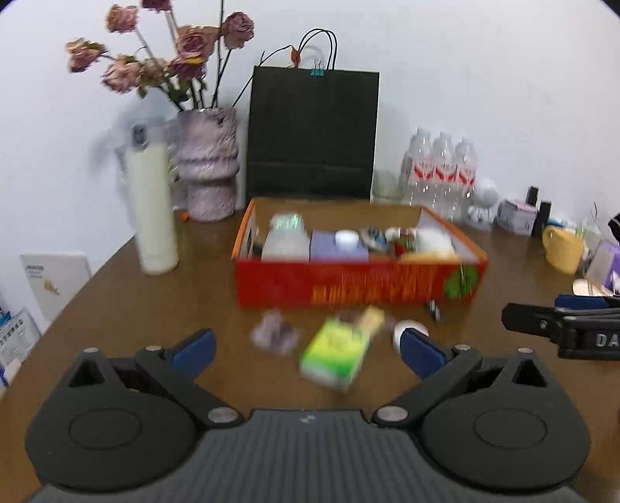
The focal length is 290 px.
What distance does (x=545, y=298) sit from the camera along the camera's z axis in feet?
1.251

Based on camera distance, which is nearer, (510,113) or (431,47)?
(431,47)

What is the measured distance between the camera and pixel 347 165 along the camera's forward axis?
1.807 feet

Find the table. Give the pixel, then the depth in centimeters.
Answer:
(116, 294), 34.5 centimeters

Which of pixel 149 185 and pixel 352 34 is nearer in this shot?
pixel 149 185

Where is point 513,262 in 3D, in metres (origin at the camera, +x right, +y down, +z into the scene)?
(0.429, 0.007, 0.499)

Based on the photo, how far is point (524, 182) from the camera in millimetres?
678

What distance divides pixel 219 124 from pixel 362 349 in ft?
1.565

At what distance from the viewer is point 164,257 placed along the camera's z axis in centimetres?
39.6

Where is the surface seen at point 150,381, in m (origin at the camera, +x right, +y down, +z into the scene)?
(-0.049, 0.038, 0.074)

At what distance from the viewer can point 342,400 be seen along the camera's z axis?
9.18 inches

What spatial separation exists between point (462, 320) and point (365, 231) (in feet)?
0.818

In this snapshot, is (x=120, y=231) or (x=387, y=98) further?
(x=120, y=231)

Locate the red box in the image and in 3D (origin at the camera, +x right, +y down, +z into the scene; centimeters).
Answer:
[357,286], at (5.6, 3.2, 33.3)

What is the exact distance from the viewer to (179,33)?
1.068 feet

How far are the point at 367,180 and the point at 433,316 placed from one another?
32.2cm

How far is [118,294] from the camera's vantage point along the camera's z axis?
0.345 m

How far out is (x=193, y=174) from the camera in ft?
1.742

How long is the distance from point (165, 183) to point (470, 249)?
0.448 m

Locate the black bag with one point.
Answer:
(312,132)
